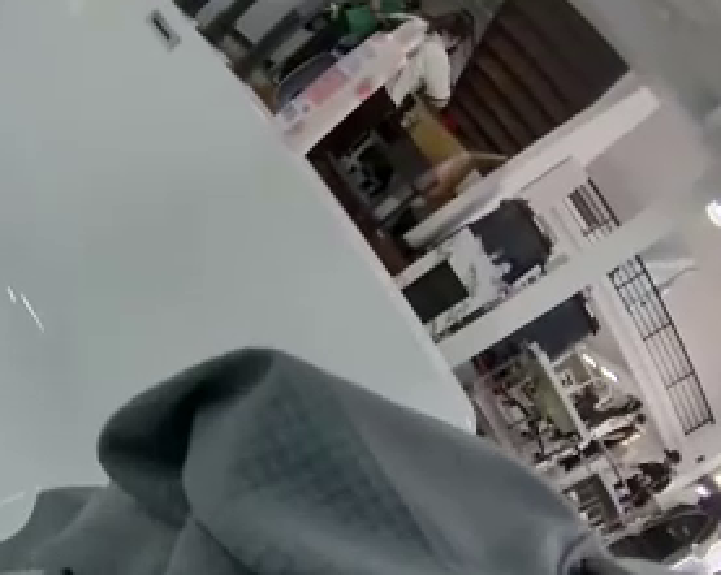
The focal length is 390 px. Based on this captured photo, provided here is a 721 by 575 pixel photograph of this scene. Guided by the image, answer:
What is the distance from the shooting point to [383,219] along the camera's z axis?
112.68 inches

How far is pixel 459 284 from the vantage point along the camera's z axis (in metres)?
2.33

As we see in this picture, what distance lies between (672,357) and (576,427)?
7.07 meters

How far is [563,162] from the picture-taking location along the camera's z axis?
3.63 meters

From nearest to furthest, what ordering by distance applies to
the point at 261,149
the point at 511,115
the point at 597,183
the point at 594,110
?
the point at 261,149 → the point at 594,110 → the point at 511,115 → the point at 597,183

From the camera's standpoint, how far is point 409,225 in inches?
127.42

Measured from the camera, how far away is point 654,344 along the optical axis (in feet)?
23.82

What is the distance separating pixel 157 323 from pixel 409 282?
2006 millimetres

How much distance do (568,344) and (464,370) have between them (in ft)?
2.85

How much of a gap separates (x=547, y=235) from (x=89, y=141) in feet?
9.68

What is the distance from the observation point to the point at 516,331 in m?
2.91

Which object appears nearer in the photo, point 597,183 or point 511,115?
point 511,115

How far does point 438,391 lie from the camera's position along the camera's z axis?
1.360 ft

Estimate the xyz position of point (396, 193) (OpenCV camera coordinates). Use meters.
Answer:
(0.263, -0.681, 2.905)

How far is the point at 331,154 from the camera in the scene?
2725mm

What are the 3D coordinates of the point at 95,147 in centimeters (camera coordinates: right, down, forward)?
(-38.3, -22.6, 52.0)

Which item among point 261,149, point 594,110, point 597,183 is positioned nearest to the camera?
point 261,149

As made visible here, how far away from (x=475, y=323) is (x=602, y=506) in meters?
1.70

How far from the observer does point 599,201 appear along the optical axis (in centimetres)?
758.4

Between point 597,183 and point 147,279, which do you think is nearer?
point 147,279

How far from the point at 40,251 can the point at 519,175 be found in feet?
10.38

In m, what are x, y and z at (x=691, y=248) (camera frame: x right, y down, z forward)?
(6.902, -1.167, 7.168)

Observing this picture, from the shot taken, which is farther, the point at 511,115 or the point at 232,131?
the point at 511,115
